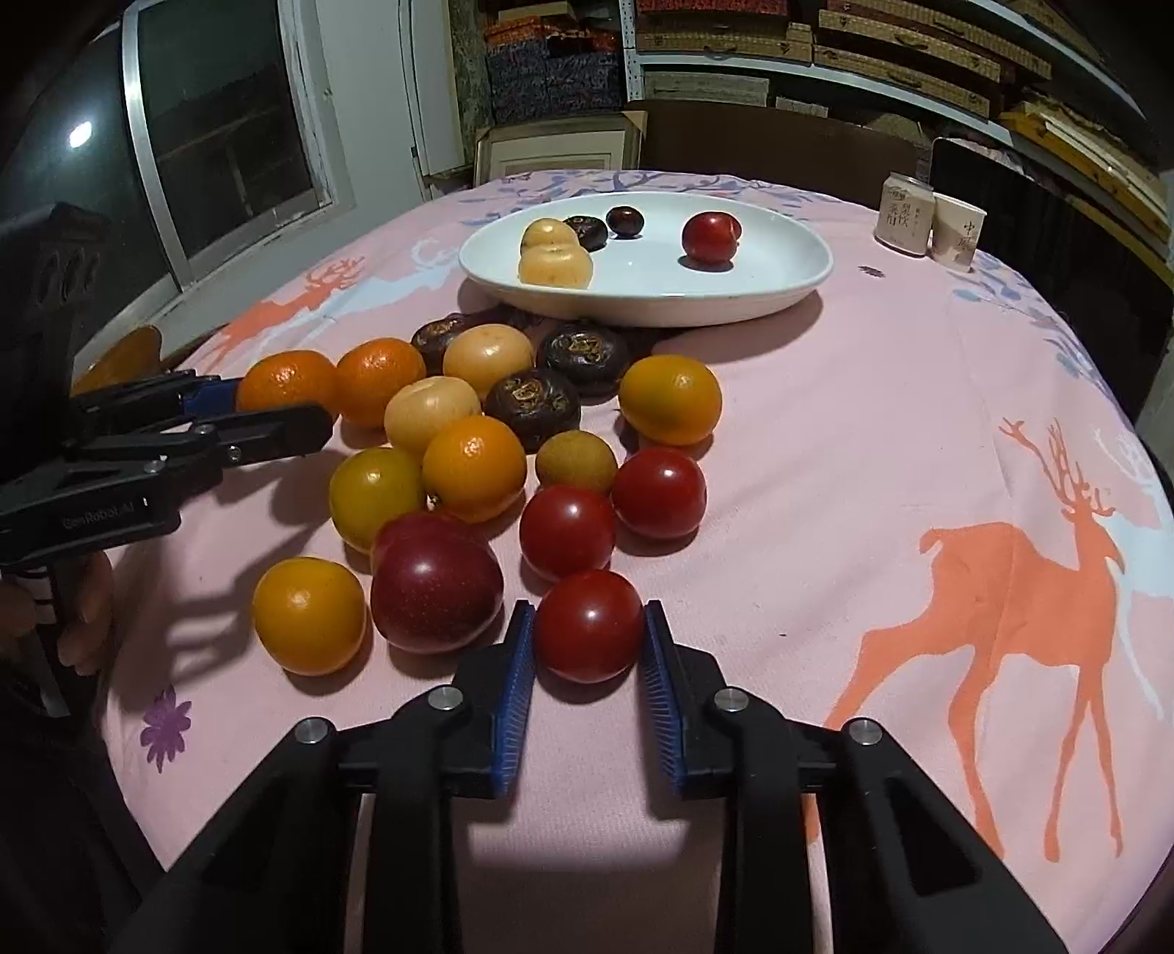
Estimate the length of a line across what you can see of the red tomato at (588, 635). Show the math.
Actual size: about 3.0 cm
Opposite edges: (588, 569), (588, 685)
Size in pixels = 685 - 569 = 116 px
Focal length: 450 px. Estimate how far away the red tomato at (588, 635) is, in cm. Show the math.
Distance = focal length * actual size / size in pixels = 450 * 3.0 / 116 = 11.6 cm
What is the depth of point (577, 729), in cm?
11.0
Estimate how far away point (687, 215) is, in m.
0.341
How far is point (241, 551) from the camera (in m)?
0.156
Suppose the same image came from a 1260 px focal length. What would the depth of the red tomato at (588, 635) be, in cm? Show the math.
Distance = focal length * actual size / size in pixels = 1260 * 3.0 / 116 = 32.6 cm
